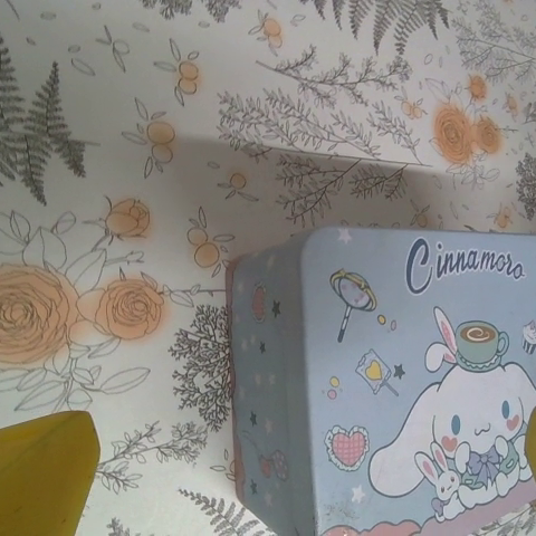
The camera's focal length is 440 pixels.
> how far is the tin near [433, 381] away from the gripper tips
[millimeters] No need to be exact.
98 mm
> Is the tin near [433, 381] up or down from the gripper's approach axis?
down
